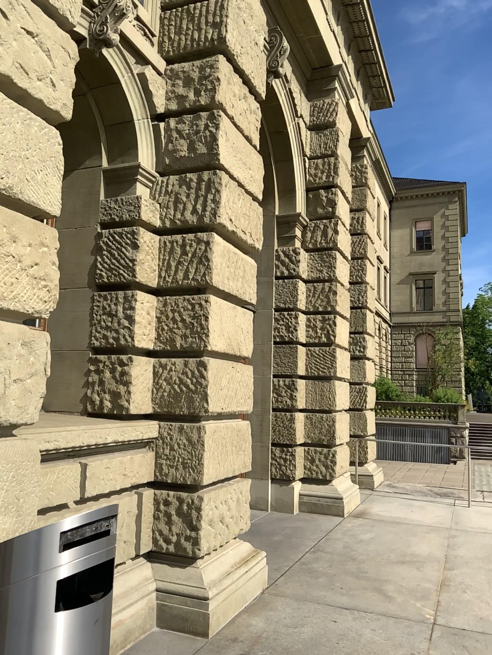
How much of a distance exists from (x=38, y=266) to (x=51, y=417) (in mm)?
1178

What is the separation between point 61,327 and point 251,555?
2.41m

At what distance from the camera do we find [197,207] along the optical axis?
445 centimetres

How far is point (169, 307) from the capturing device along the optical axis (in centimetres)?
434

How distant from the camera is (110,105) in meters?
4.47

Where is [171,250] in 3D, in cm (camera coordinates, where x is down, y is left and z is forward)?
(-56, 59, 441)

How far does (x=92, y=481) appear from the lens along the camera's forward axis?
3.60 metres

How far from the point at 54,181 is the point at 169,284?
1784mm

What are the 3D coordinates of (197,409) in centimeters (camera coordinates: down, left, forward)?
(69, 37, 426)

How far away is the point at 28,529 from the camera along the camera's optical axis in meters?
2.35

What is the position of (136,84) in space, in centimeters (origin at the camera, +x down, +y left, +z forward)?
(-189, 87, 438)

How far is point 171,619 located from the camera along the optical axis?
390cm

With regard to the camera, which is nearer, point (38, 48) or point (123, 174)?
point (38, 48)

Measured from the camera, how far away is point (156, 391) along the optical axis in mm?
4230

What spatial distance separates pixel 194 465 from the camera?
4230mm

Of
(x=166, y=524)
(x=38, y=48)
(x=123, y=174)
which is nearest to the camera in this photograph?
(x=38, y=48)

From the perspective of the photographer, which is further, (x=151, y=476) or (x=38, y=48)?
(x=151, y=476)

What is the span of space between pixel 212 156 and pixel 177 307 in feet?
4.18

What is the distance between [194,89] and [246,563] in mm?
3912

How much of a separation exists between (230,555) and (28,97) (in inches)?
138

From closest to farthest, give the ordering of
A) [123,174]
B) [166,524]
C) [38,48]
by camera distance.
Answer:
1. [38,48]
2. [166,524]
3. [123,174]

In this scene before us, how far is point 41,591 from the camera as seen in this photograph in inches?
66.8
